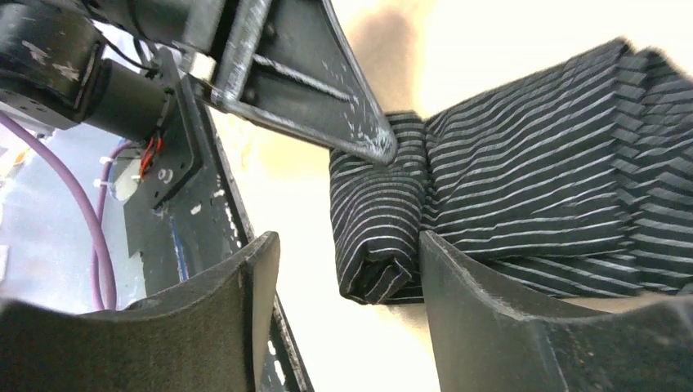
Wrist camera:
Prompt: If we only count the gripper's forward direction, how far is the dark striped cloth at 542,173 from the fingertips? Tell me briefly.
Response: Still 2 cm.

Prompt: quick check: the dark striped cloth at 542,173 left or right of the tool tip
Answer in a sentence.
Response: That's right.

